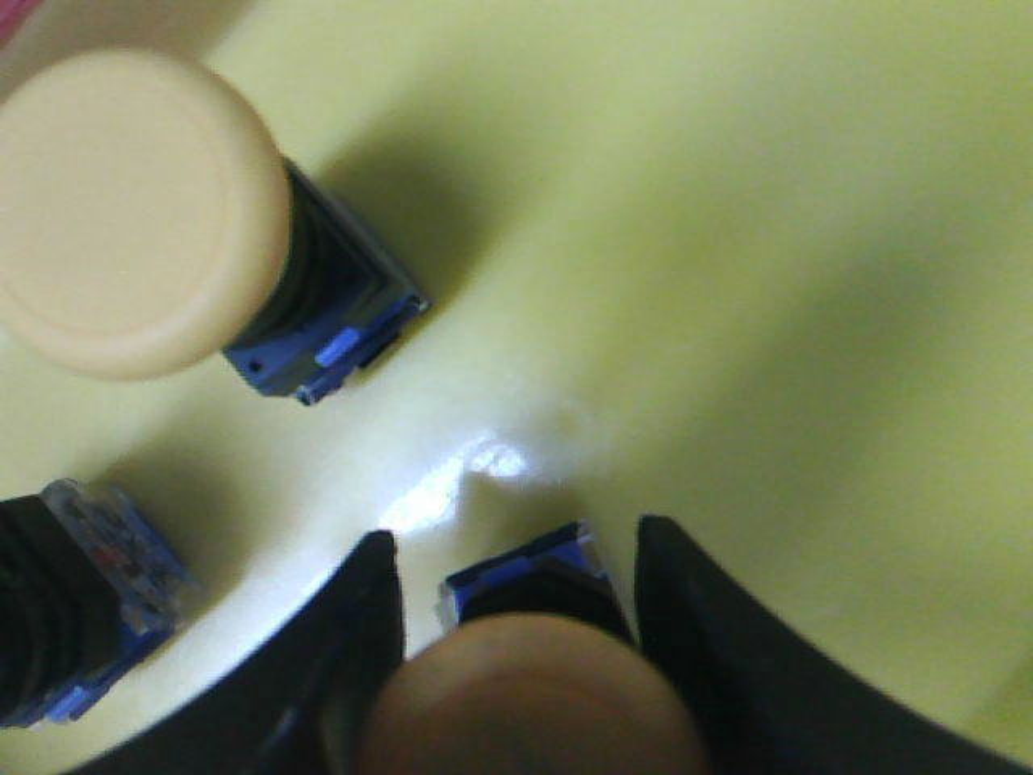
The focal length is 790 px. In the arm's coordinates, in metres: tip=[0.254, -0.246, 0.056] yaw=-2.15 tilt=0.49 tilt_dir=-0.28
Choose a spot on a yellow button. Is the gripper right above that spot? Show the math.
Yellow button: pixel (535, 688)
Where the gripper would land: (526, 585)
Gap right in the picture ≈ 0.007 m
Gap up in the picture ≈ -0.004 m
Picture right, in the arm's axes = (cos(yaw), sin(yaw)) = (cos(-2.15), sin(-2.15)) = (-0.547, -0.837)
Picture up, in the arm's axes = (-sin(yaw), cos(yaw)) = (0.837, -0.547)
Move = gap right × picture right + gap up × picture up = 0.007 × (-0.547, -0.837) + (-0.004) × (0.837, -0.547) = (-0.007, -0.004) m
Goal = tip + move = (0.254, -0.246) + (-0.007, -0.004) = (0.247, -0.250) m
Distance to move = √((-0.007)² + (-0.004)²) = 0.008 m
Lined up (within 0.02 m)? 0.008 < 0.02, so yes
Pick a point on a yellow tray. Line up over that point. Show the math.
Yellow tray: pixel (728, 275)
Where the gripper would land: (526, 585)
Gap right in the picture ≈ 0.038 m
Gap up in the picture ≈ 0.055 m
Picture right, in the arm's axes = (cos(yaw), sin(yaw)) = (cos(-2.15), sin(-2.15)) = (-0.547, -0.837)
Picture up, in the arm's axes = (-sin(yaw), cos(yaw)) = (0.837, -0.547)
Move = gap right × picture right + gap up × picture up = 0.038 × (-0.547, -0.837) + 0.055 × (0.837, -0.547) = (0.025, -0.062) m
Goal = tip + move = (0.254, -0.246) + (0.025, -0.062) = (0.279, -0.308) m
Distance to move = √(0.025² + (-0.062)²) = 0.067 m
Already lined up (within 0.02 m)? 0.067 ≥ 0.02, so no
